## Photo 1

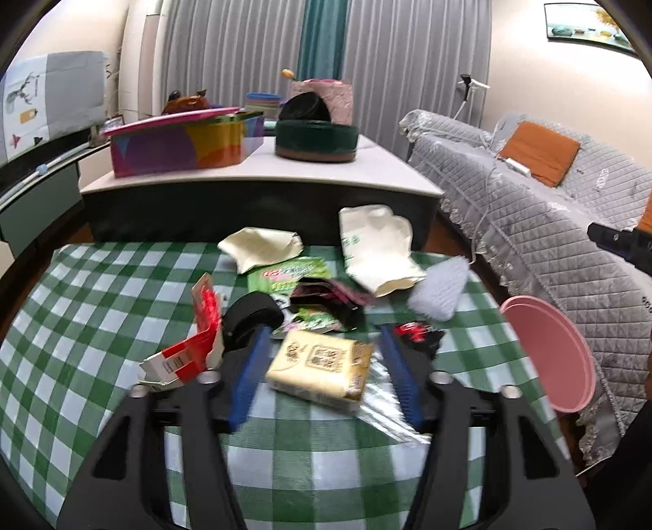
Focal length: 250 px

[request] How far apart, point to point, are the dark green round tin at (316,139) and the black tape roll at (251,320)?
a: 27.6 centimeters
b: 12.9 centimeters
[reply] a: 27.6 centimeters
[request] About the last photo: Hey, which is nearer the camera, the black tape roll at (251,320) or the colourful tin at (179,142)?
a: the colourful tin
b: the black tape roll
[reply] b: the black tape roll
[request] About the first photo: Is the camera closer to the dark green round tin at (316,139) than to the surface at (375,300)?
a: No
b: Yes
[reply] a: No
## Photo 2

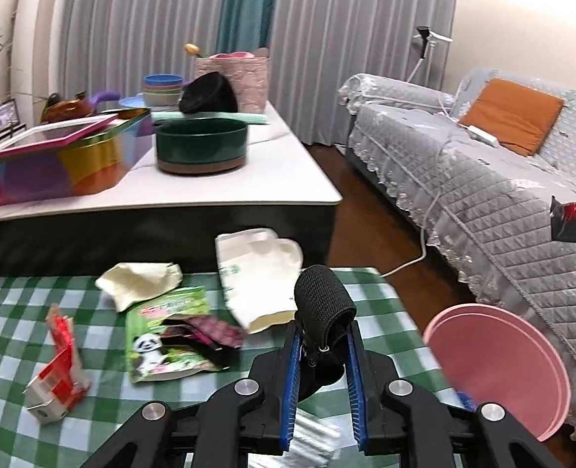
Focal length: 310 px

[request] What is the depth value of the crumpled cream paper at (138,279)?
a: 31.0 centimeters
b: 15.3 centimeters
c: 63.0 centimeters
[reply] a: 31.0 centimeters
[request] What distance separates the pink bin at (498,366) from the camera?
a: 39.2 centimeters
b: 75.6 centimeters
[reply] a: 39.2 centimeters
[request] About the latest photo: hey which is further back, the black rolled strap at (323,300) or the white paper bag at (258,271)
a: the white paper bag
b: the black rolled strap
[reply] a: the white paper bag
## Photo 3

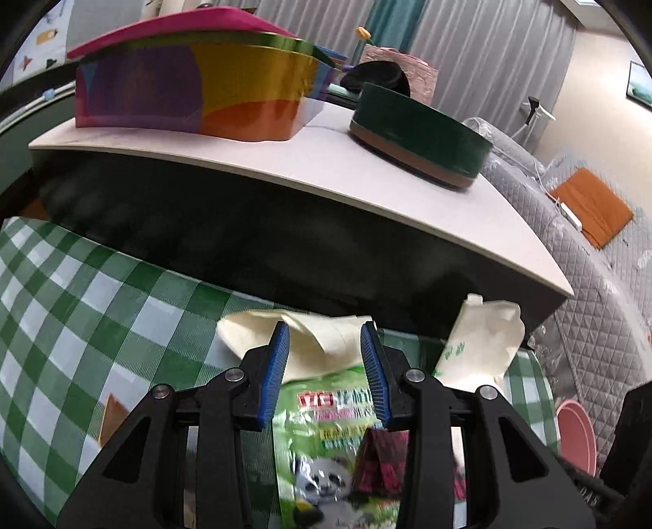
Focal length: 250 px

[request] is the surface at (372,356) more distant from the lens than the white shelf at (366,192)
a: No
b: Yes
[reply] a: No
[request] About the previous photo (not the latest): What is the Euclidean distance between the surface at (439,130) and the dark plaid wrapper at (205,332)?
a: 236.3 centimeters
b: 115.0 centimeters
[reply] b: 115.0 centimeters
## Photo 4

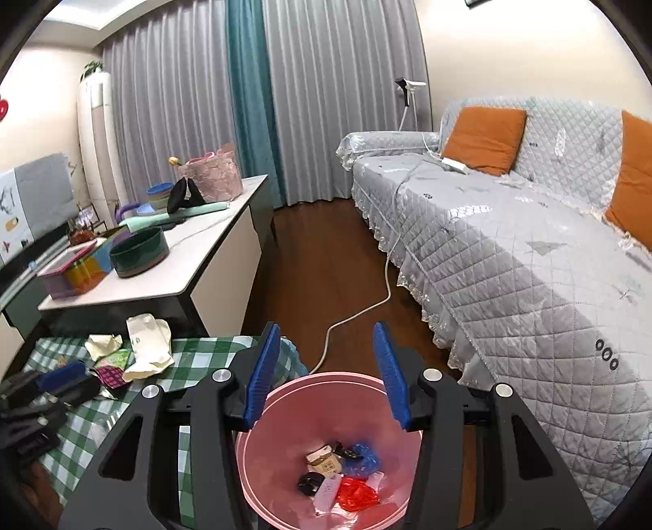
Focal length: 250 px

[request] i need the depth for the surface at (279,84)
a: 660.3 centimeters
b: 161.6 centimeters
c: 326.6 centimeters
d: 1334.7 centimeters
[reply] b: 161.6 centimeters
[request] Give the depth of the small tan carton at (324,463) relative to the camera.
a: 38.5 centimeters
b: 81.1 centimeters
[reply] a: 38.5 centimeters
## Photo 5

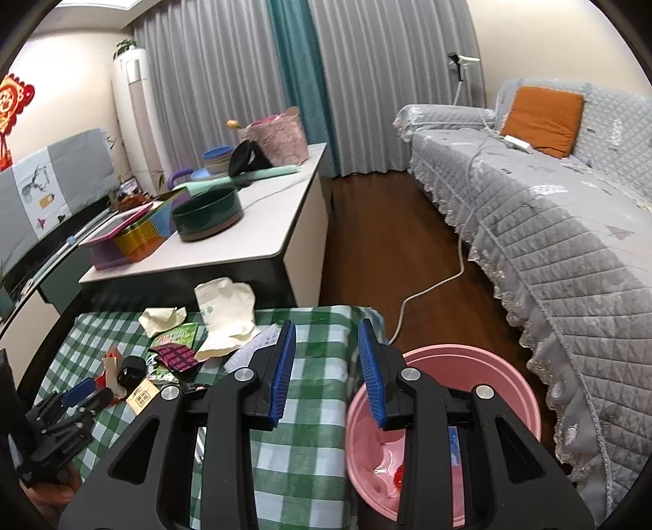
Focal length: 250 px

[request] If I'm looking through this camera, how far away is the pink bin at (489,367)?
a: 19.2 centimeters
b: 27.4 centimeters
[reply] b: 27.4 centimeters
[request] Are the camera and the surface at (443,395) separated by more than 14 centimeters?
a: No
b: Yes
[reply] a: No
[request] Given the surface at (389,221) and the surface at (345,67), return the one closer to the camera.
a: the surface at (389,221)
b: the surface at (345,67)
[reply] a: the surface at (389,221)
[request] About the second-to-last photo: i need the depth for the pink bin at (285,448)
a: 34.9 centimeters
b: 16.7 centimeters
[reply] a: 34.9 centimeters
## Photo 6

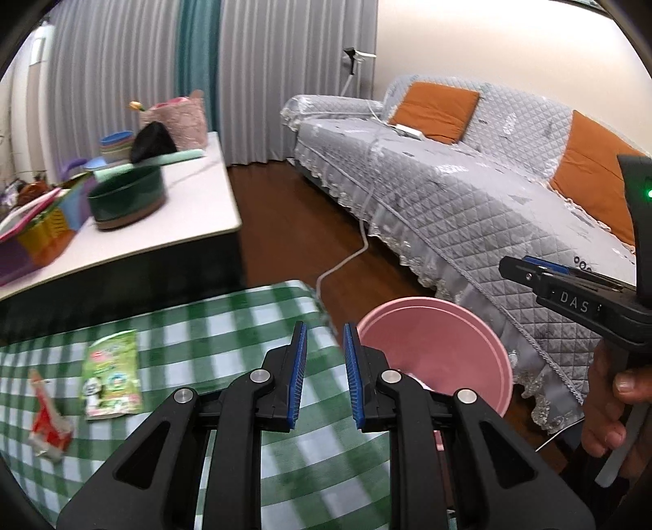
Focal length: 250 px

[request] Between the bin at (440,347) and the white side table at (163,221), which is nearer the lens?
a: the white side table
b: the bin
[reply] a: the white side table
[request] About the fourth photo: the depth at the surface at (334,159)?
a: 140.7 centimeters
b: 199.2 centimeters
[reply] b: 199.2 centimeters
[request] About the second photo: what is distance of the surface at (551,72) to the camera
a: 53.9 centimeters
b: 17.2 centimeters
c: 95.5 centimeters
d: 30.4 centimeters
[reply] c: 95.5 centimeters
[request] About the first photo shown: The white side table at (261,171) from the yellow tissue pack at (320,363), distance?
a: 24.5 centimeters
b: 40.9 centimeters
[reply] a: 24.5 centimeters
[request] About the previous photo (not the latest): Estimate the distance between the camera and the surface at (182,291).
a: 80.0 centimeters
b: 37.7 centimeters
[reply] b: 37.7 centimeters
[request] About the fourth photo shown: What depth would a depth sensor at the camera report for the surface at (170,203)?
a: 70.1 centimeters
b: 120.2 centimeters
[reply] a: 70.1 centimeters
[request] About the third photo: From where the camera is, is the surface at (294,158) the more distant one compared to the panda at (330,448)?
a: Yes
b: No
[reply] a: Yes
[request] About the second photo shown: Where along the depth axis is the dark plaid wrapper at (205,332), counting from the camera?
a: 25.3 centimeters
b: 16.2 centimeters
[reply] a: 25.3 centimeters
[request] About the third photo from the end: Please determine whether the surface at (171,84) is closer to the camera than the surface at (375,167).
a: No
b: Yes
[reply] a: No
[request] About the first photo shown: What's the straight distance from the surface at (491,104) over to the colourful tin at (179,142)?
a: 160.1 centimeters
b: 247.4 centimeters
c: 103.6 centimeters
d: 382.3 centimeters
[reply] b: 247.4 centimeters
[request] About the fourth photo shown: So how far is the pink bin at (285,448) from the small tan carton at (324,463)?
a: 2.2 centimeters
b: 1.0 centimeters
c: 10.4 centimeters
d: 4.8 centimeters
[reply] c: 10.4 centimeters
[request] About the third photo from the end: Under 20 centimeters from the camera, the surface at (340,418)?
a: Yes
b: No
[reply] b: No
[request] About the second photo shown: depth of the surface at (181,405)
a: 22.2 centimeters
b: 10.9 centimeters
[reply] a: 22.2 centimeters
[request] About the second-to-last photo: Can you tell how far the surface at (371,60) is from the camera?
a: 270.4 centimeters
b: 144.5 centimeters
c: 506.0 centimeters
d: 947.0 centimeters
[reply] b: 144.5 centimeters
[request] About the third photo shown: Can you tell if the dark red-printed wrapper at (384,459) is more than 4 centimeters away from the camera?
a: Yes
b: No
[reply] a: Yes
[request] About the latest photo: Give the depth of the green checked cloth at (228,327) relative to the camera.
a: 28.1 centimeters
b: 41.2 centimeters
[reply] a: 28.1 centimeters
